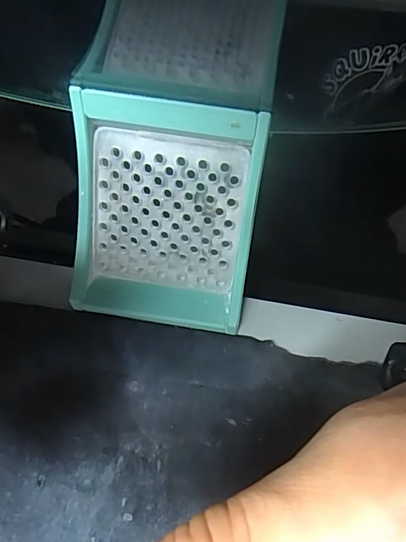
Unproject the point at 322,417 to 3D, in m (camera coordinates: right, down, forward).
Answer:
(0.048, 0.059, 0.170)

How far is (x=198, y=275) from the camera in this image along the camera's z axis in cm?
19.5

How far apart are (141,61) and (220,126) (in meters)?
0.05

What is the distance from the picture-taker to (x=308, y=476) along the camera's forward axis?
6.9 cm

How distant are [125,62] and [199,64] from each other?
30 mm

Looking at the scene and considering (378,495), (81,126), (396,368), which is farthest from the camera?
(81,126)

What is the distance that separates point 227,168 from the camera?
0.585 ft

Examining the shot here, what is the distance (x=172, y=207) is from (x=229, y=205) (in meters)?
0.02

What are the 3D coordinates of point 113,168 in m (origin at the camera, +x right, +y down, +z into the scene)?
(-0.037, -0.042, 0.184)

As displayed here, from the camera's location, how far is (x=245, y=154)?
0.17 m

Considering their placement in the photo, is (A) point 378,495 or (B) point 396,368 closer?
(A) point 378,495

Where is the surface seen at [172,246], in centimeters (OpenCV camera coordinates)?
(-1.3, -1.1, 19.2)

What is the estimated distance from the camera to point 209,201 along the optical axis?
18.4 cm

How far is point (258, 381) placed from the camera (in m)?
0.18

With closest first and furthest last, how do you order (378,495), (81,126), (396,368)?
(378,495) < (396,368) < (81,126)

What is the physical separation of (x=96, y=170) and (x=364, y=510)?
160mm

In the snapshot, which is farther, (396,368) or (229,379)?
(229,379)

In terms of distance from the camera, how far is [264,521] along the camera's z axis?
0.07 m

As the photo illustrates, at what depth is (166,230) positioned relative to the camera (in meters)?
0.19

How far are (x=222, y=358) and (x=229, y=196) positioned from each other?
2.71 inches

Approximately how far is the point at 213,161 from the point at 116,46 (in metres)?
0.06

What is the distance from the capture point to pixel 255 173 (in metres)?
0.17
